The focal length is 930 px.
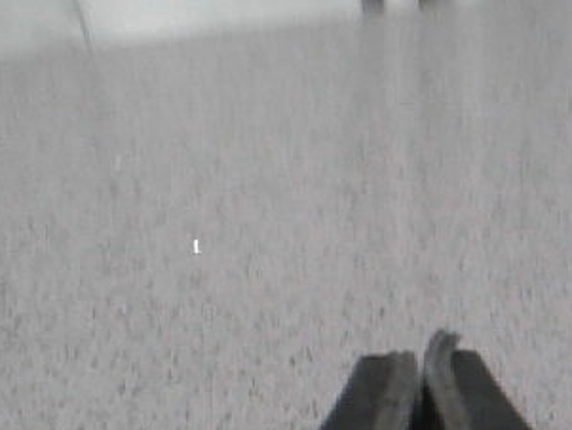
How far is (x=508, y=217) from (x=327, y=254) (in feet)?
0.291

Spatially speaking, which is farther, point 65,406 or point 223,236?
point 223,236

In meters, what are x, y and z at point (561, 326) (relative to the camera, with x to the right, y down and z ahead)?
(0.111, 0.045, 0.366)

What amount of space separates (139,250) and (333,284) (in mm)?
99

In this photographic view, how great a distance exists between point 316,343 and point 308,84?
9.90 inches

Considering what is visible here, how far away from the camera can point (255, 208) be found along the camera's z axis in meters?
0.472

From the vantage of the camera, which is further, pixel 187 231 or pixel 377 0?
pixel 377 0

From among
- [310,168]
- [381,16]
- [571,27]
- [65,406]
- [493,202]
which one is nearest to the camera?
[65,406]

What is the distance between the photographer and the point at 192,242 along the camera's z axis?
454 millimetres

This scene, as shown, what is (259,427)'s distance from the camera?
0.343m

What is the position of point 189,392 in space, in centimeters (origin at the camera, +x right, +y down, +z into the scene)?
(-3.6, 6.7, 36.4)

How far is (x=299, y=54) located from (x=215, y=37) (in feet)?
0.240

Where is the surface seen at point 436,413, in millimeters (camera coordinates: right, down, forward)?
(16, 22, 101)

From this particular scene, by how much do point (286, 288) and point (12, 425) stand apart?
0.391ft

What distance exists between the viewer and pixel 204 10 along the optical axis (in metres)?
0.666

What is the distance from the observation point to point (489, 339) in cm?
36.6

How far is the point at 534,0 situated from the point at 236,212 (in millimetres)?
333

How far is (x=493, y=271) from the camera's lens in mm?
403

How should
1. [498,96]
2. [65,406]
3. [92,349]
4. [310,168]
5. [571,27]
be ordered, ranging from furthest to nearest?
[571,27], [498,96], [310,168], [92,349], [65,406]

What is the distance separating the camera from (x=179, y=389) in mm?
367

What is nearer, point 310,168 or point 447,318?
point 447,318

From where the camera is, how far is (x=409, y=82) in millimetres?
579

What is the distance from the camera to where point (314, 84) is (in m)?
0.590
